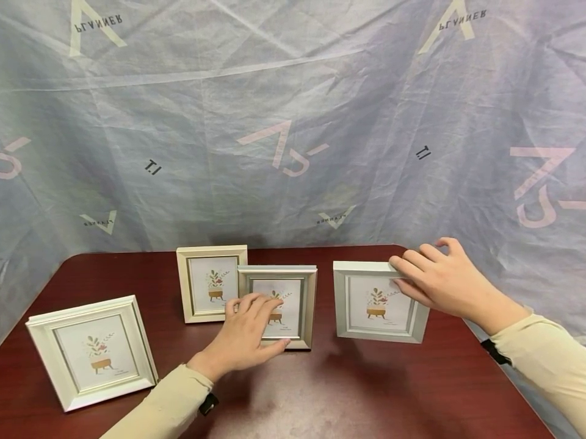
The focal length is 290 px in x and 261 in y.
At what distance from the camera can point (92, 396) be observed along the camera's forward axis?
1.526 feet

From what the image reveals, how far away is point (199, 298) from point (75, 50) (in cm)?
55.6

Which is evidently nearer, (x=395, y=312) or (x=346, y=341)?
(x=395, y=312)

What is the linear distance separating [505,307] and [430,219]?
1.642 ft

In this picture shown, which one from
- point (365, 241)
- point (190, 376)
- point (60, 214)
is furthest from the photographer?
point (365, 241)

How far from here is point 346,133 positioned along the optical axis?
632 mm

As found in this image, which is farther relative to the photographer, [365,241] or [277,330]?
[365,241]

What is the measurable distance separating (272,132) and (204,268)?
1.117 ft

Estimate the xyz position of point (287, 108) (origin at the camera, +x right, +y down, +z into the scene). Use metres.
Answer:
(-0.011, -0.237, 0.556)

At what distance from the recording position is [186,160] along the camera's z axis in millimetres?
600

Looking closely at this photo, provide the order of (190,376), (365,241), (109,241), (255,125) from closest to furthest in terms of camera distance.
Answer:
(190,376)
(255,125)
(109,241)
(365,241)

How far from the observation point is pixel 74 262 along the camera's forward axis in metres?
0.752

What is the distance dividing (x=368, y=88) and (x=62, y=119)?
0.594 m

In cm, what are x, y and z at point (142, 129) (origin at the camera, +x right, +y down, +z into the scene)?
(-30.1, -20.0, 55.4)

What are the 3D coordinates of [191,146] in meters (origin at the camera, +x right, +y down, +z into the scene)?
(-0.208, -0.167, 0.577)

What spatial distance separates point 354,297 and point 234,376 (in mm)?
294

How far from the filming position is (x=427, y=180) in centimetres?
77.3

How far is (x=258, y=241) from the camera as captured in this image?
2.744ft

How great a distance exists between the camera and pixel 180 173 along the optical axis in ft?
2.034

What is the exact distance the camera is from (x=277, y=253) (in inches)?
34.48

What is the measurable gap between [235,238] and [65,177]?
1.463 ft

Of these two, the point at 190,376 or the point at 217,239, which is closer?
the point at 190,376

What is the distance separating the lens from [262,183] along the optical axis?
0.671m
